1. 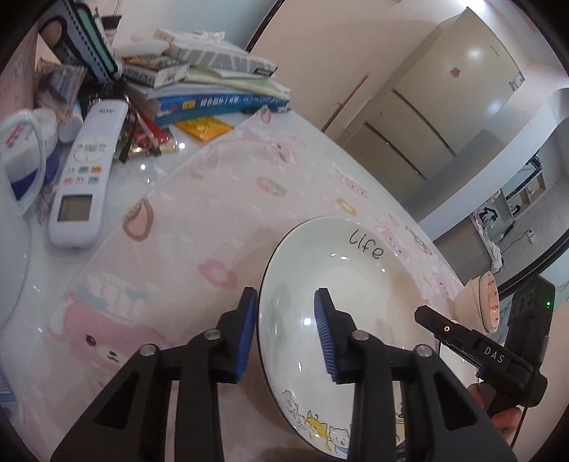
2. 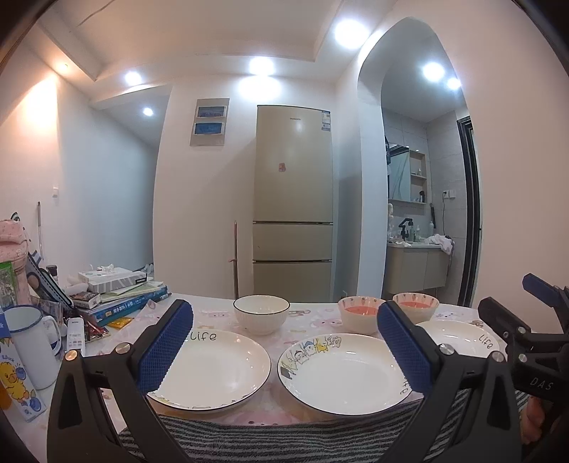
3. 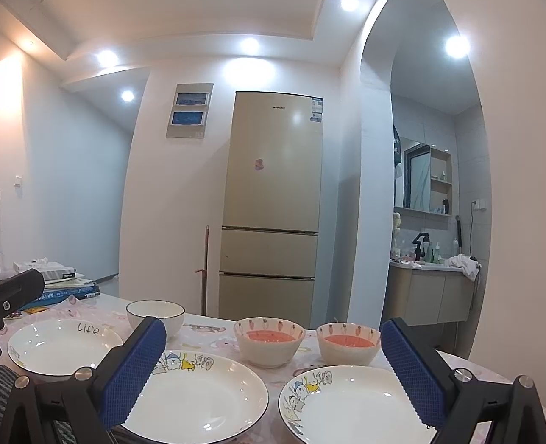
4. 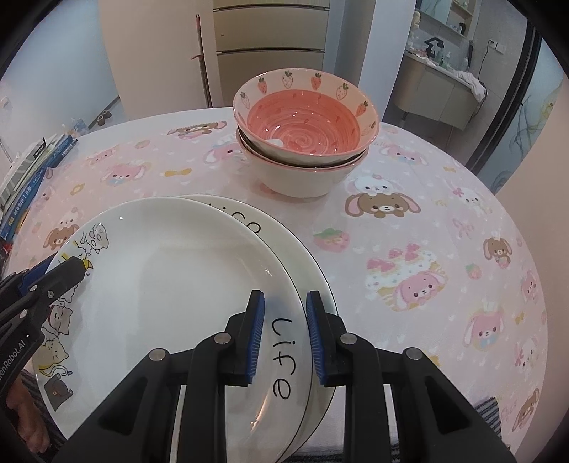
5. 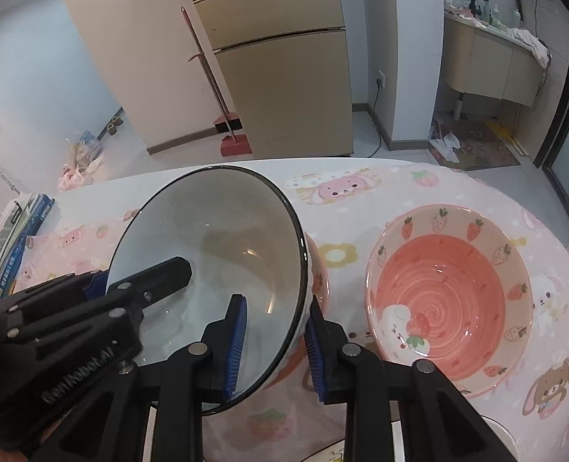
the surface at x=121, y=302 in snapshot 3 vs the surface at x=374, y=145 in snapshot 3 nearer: the surface at x=121, y=302 in snapshot 3
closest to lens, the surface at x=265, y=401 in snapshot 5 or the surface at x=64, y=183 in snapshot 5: the surface at x=265, y=401 in snapshot 5
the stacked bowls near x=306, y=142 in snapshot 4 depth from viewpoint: 20.2 cm
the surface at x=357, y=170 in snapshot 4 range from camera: 24.8 cm
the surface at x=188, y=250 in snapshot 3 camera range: 185.0 cm
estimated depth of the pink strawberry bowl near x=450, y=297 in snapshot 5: 15.5 cm
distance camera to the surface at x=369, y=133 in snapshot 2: 149.1 cm
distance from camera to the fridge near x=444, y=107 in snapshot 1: 73.4 cm
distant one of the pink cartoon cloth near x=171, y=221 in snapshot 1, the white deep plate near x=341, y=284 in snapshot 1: the white deep plate
